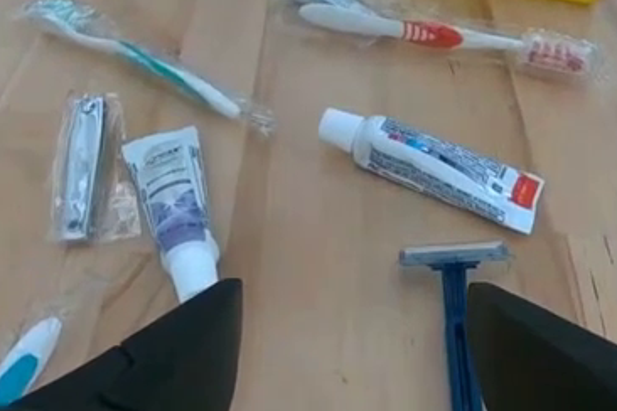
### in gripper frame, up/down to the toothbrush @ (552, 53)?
up 31 millimeters

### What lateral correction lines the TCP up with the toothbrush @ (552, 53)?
right 114 millimeters

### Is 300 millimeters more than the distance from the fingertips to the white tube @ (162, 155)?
yes

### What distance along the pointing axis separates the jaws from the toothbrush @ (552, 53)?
202 millimeters

